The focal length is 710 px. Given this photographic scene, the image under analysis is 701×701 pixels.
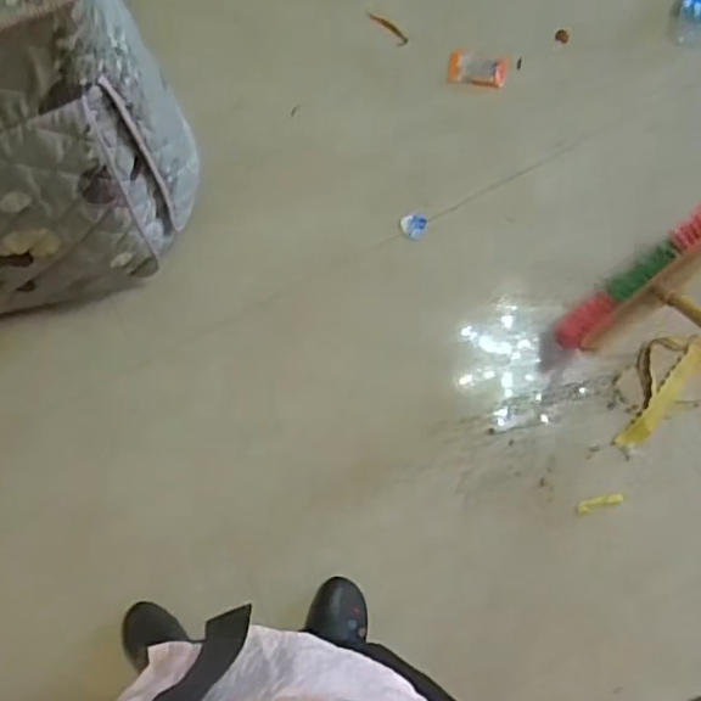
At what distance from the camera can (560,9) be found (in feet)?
4.803

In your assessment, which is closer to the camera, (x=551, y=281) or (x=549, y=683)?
(x=549, y=683)

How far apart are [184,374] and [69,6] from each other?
2.614 ft

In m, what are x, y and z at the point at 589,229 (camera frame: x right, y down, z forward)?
(0.468, -0.237, 1.394)

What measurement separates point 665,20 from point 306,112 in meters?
0.784

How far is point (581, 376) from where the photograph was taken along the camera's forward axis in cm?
138.8

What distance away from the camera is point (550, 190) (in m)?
1.402

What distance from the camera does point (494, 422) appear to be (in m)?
1.368

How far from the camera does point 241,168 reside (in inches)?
54.35

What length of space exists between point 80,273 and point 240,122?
0.454 m

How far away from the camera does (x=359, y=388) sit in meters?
1.379

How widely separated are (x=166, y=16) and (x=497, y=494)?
44.00 inches

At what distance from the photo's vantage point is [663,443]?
4.512 ft

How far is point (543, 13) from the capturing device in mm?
1465

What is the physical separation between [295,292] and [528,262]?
0.467 metres

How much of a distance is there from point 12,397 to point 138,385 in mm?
243

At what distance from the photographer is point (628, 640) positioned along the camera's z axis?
1288 mm

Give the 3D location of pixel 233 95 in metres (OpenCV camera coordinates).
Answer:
(-0.232, -0.503, 1.404)

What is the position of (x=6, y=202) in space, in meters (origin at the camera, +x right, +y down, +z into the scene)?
(-0.429, -0.185, 0.888)
